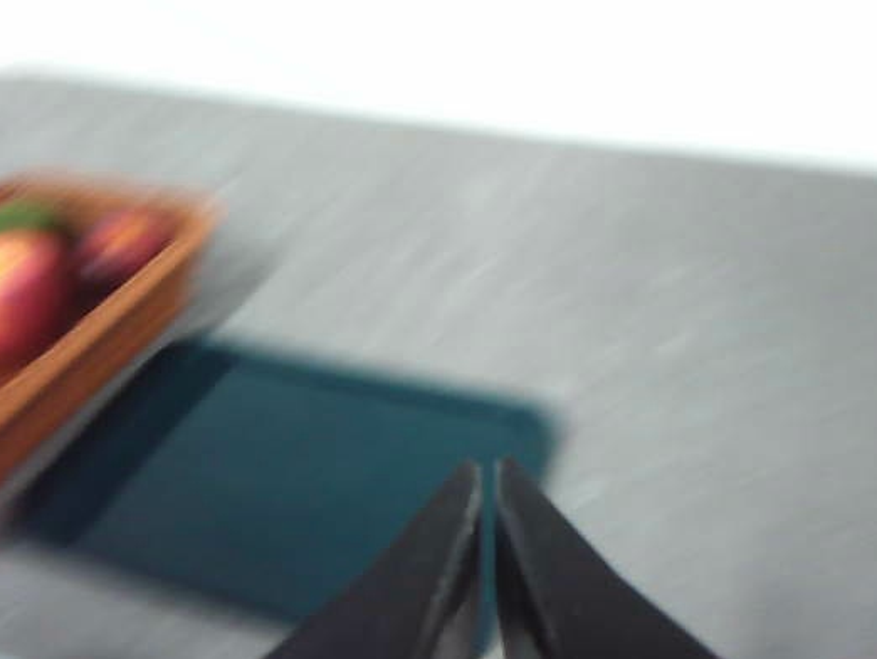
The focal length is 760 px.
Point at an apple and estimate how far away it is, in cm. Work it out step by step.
Location: (5, 288)
Edges: (1, 234), (5, 364)
Size in the image = sqrt((5 - 1)^2 + (364 - 234)^2) = 130 px
True size ≈ 7.9 cm
Depth = focal length * true size / size in the image = 760 * 7.9 / 130 = 46.2 cm
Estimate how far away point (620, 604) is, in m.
0.079
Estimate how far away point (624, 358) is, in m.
0.484
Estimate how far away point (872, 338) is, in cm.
49.3
